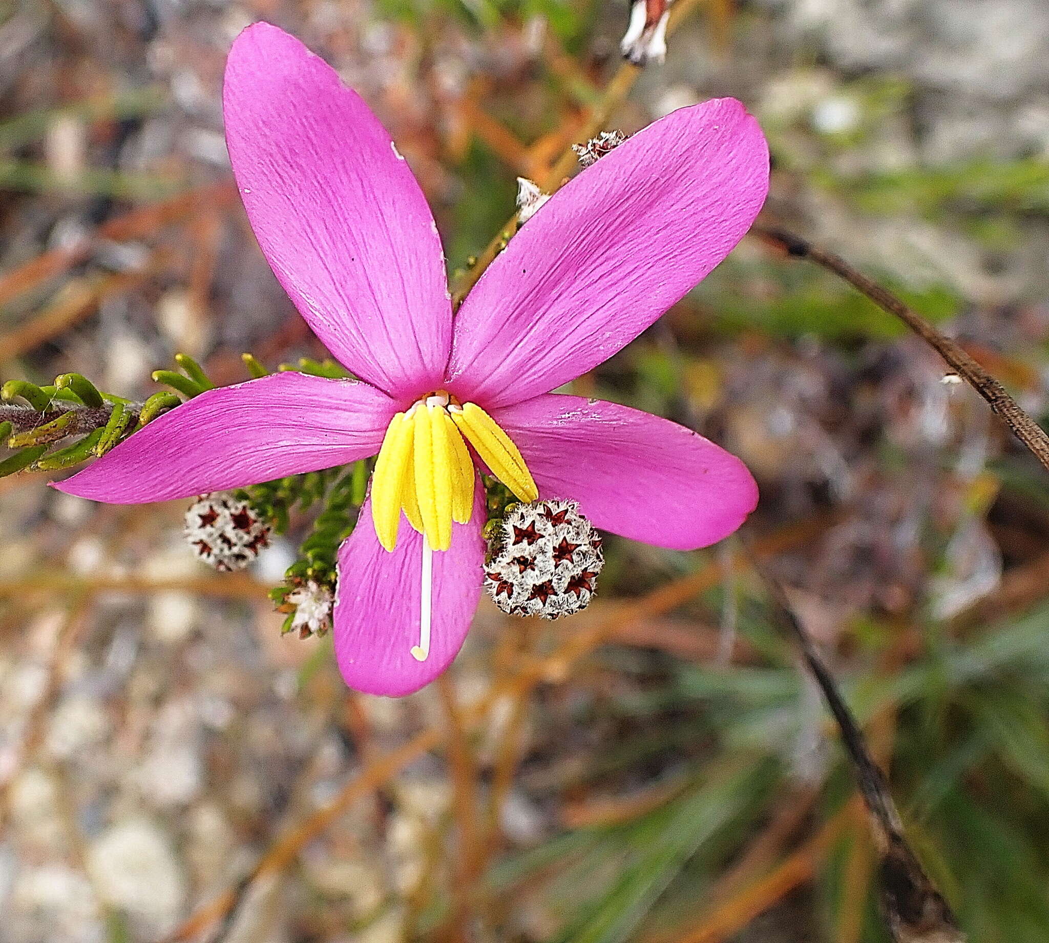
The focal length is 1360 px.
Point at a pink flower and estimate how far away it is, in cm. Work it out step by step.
Pixel: (450, 359)
Opposite edges: (83, 496), (765, 191)
Span in pixels = sqrt((765 - 83)**2 + (496 - 191)**2) = 747 px
Real span ~ 4.9 cm
Distance = focal length * real span / span in pixels = 1360 * 4.9 / 747 = 8.9 cm
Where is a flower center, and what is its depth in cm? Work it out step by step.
Pixel: (439, 467)
Opposite edges: (372, 518), (497, 425)
Span in pixels = sqrt((497 - 372)**2 + (518 - 425)**2) = 156 px
Real span ~ 1.0 cm
Distance = focal length * real span / span in pixels = 1360 * 1.0 / 156 = 8.7 cm
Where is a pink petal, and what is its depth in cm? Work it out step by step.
Pixel: (337, 212)
Opposite edges: (246, 29), (425, 392)
Span in pixels = sqrt((425 - 246)**2 + (392 - 29)**2) = 405 px
Real span ~ 2.6 cm
Distance = focal length * real span / span in pixels = 1360 * 2.6 / 405 = 8.7 cm
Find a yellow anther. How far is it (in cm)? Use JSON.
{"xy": [443, 475], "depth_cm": 8.7}
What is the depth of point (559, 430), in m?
0.091
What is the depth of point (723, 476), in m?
0.091
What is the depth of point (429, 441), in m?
0.088
